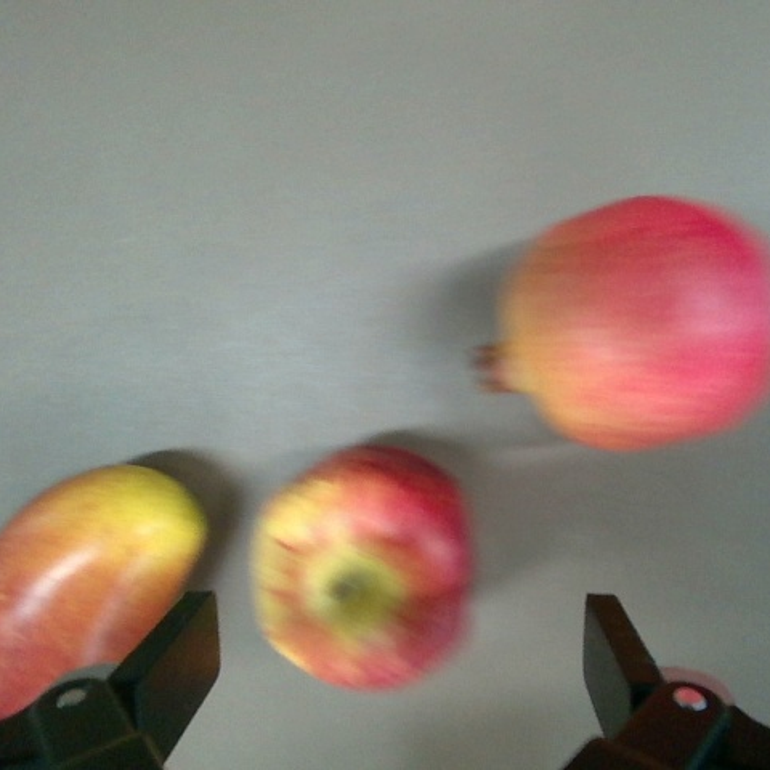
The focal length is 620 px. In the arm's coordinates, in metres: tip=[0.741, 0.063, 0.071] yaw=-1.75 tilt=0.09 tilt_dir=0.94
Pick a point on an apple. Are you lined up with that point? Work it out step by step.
Apple: at (361, 587)
Going straight down, the gripper lands at: (404, 614)
Offset right in the image ≈ -0.011 m
Offset up in the image ≈ 0.007 m
Image right, in the arm's axes = (cos(yaw), sin(yaw)) = (cos(-1.75), sin(-1.75)) = (-0.178, -0.984)
Image up, in the arm's axes = (-sin(yaw), cos(yaw)) = (0.984, -0.178)
Move = offset right * image right + offset up * image up = -0.011 * (-0.178, -0.984) + 0.007 * (0.984, -0.178) = (0.009, 0.010) m
Target = tip + move = (0.741, 0.063) + (0.009, 0.010) = (0.750, 0.073) m
Distance to move = sqrt(0.009^2 + 0.010^2) = 0.013 m
Lined up (within 0.02 m)? 0.013 < 0.02, so yes
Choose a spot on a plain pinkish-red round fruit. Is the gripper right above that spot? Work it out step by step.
Plain pinkish-red round fruit: at (645, 323)
Going straight down, the gripper lands at: (404, 614)
Offset right in the image ≈ 0.063 m
Offset up in the image ≈ 0.078 m
Image right, in the arm's axes = (cos(yaw), sin(yaw)) = (cos(-1.75), sin(-1.75)) = (-0.178, -0.984)
Image up, in the arm's axes = (-sin(yaw), cos(yaw)) = (0.984, -0.178)
Move = offset right * image right + offset up * image up = 0.063 * (-0.178, -0.984) + 0.078 * (0.984, -0.178) = (0.066, -0.076) m
Target = tip + move = (0.741, 0.063) + (0.066, -0.076) = (0.807, -0.013) m
Distance to move = sqrt(0.066^2 + (-0.076)^2) = 0.101 m
Lined up (within 0.02 m)? 0.101 >= 0.02, so no
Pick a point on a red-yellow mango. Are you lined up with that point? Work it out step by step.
Red-yellow mango: at (66, 587)
Going straight down, the gripper lands at: (404, 614)
Offset right in the image ≈ -0.109 m
Offset up in the image ≈ 0.001 m
Image right, in the arm's axes = (cos(yaw), sin(yaw)) = (cos(-1.75), sin(-1.75)) = (-0.178, -0.984)
Image up, in the arm's axes = (-sin(yaw), cos(yaw)) = (0.984, -0.178)
Move = offset right * image right + offset up * image up = -0.109 * (-0.178, -0.984) + 0.001 * (0.984, -0.178) = (0.020, 0.107) m
Target = tip + move = (0.741, 0.063) + (0.020, 0.107) = (0.761, 0.170) m
Distance to move = sqrt(0.020^2 + 0.107^2) = 0.109 m
Lined up (within 0.02 m)? 0.109 >= 0.02, so no
